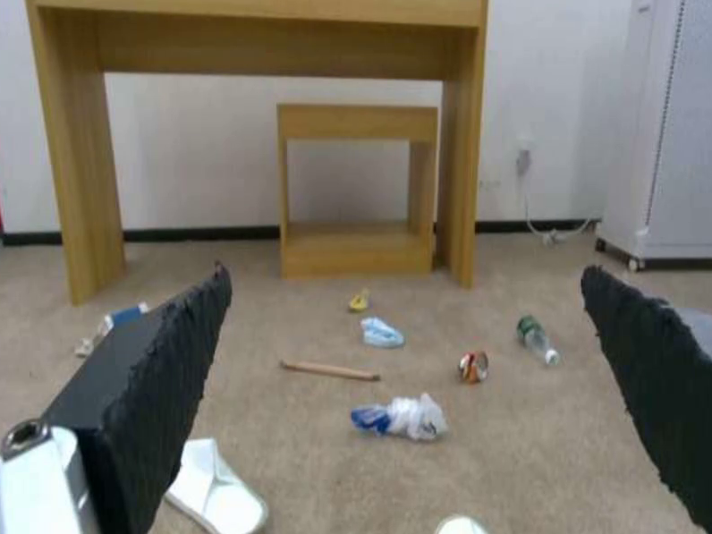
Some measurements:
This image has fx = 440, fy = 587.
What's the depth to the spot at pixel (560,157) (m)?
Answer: 2.179 metres
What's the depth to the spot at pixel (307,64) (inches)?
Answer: 66.6 inches
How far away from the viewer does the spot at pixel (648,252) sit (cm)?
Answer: 169.9 centimetres
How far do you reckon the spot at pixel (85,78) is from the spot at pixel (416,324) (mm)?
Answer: 1291 millimetres
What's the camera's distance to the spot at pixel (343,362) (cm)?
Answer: 112.9 centimetres
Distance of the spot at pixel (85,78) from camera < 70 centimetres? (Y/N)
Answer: N
